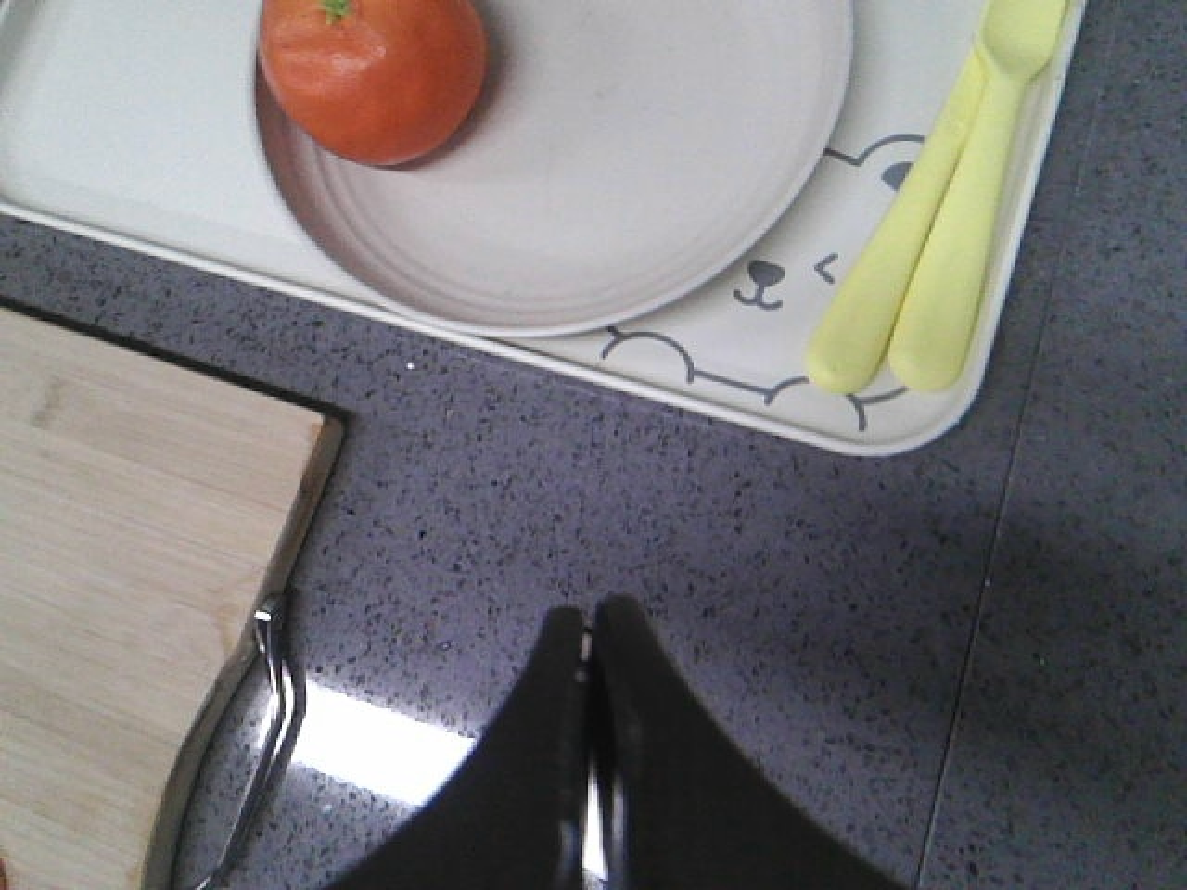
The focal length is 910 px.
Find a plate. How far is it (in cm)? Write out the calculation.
Pixel: (640, 138)
Endpoints: (271, 168), (813, 168)
Apparent size = 813 − 271 = 542 px
Physical size ≈ 17.6 cm
Distance = focal length × physical size / apparent size = 910 × 17.6 / 542 = 29.5 cm
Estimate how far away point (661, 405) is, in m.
0.30
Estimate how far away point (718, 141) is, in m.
0.31
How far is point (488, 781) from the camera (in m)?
0.07
